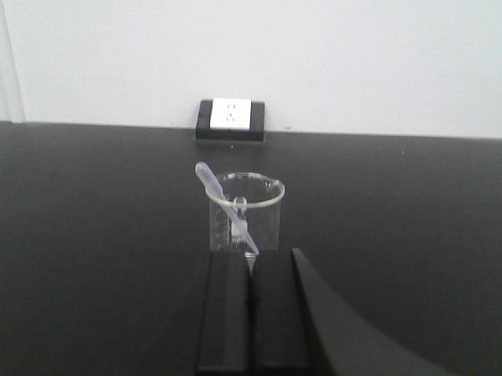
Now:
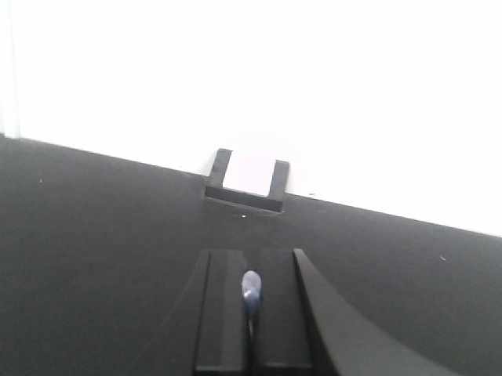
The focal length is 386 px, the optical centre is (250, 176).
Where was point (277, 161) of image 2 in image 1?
[253, 102]
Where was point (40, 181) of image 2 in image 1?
[53, 143]
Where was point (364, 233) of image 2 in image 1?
[335, 145]
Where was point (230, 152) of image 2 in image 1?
[211, 100]
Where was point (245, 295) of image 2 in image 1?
moved
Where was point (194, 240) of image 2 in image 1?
[193, 162]
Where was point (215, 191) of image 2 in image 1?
[204, 132]
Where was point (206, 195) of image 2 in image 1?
[197, 138]
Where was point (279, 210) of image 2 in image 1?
[261, 140]
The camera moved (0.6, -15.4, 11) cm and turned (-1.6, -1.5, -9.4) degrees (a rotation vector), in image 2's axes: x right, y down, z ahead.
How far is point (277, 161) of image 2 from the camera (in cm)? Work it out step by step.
Same point in image 1: (253, 102)
Lens distortion: small
Without the rotation = (253, 102) rotated by (1.6, 1.5, 9.4) degrees = (276, 93)
Disparity in y = 93 - 161 = -68 px
Pixels from centre = 93 - 176 = -83 px
Depth = (focal length * move down - pixels from centre * move ahead) / disparity = (386 * (-15.4) - (-83) * 11) / (-68) = (-5944.4 - (-913)) / (-68) = -5031.4 / (-68) = 74.0 cm
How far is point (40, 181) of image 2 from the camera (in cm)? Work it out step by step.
Same point in image 1: (53, 143)
Lens distortion: small
Without the rotation = (53, 143) rotated by (1.6, 1.5, 9.4) degrees = (74, 102)
Disparity in y = 102 - 181 = -79 px
Pixels from centre = 102 - 176 = -74 px
Depth = (focal length * move down - pixels from centre * move ahead) / disparity = (386 * (-15.4) - (-74) * 11) / (-79) = (-5944.4 - (-814)) / (-79) = -5130.4 / (-79) = 64.9 cm
